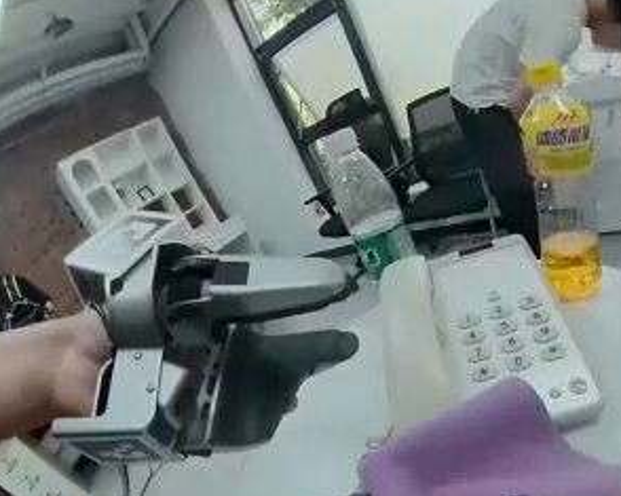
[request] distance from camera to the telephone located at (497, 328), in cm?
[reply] Approx. 22 cm
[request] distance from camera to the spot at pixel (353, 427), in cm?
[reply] Approx. 27 cm
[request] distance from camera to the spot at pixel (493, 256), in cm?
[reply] Approx. 29 cm
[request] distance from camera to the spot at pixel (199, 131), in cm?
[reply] Approx. 349 cm
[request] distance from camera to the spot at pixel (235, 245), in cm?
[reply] Approx. 345 cm
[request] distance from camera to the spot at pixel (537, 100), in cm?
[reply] Approx. 23 cm
